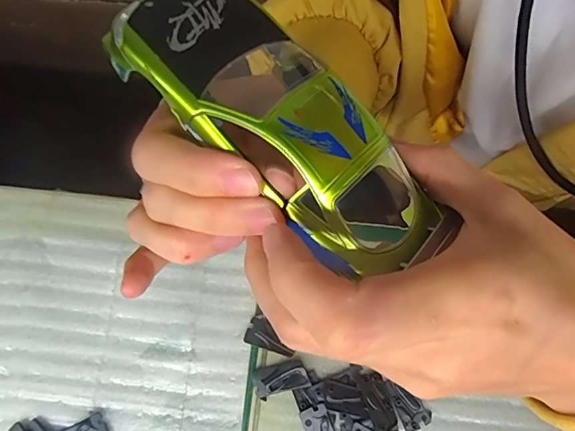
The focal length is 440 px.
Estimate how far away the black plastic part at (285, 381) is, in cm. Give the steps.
Opposite edges: (255, 386), (306, 370)
True size ~ 3.2 cm
Size in the image = sqrt((306 - 255)**2 + (386 - 370)**2) = 53 px
Distance from the camera = focal length * true size / size in the image = 440 * 3.2 / 53 = 26.6 cm
